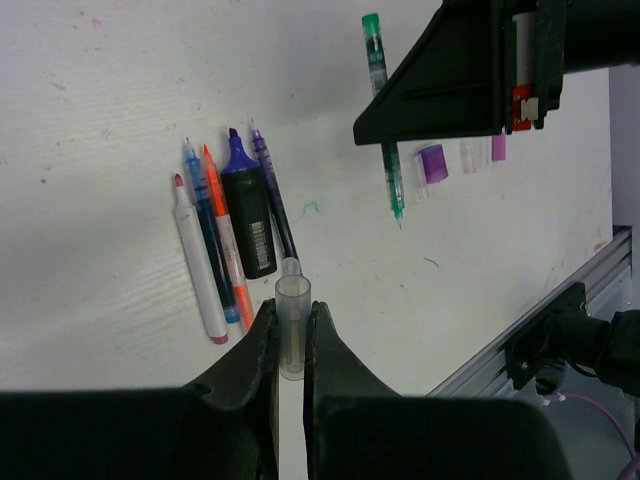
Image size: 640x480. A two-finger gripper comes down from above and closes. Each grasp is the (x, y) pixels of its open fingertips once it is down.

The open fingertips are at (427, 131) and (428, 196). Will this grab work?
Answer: Yes

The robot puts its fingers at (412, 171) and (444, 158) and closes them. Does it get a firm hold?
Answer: Yes

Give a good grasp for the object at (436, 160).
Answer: [[419, 189], [437, 139]]

